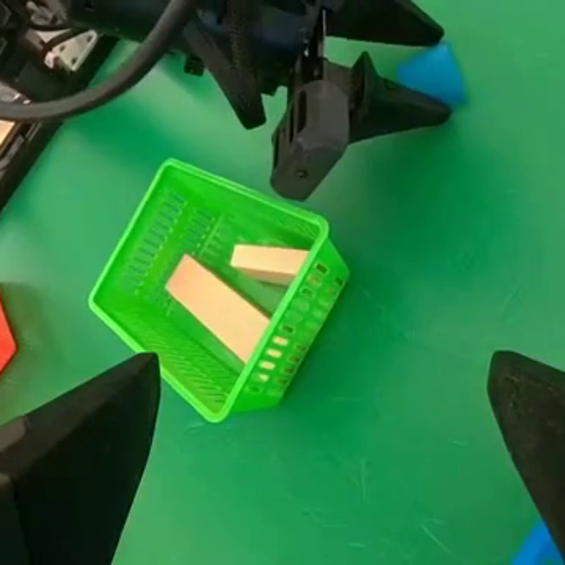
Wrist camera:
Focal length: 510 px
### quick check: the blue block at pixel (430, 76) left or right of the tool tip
Right.

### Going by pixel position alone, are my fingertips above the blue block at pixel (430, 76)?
No.

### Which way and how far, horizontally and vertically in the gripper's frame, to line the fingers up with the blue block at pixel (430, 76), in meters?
0.076 m right, 0.065 m up.

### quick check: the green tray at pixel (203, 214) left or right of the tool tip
Left.

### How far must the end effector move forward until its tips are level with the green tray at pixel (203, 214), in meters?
Roughly 0.248 m.

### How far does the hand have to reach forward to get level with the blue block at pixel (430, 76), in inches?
Roughly 8.1 in.

